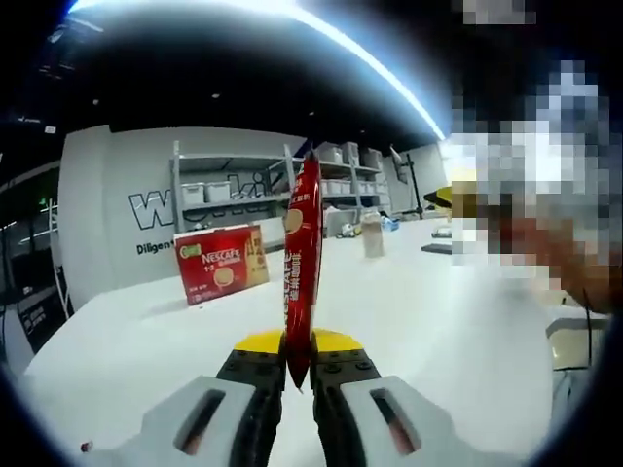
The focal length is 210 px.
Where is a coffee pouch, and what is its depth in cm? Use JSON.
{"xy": [302, 272], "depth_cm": 10.0}
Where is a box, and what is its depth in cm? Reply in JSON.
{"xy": [222, 264], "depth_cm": 49.8}
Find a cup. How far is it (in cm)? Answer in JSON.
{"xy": [372, 234], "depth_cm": 69.2}
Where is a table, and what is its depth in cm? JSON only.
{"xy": [419, 321], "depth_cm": 24.0}
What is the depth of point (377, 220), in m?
0.681
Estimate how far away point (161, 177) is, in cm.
211.1
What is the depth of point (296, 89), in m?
2.205
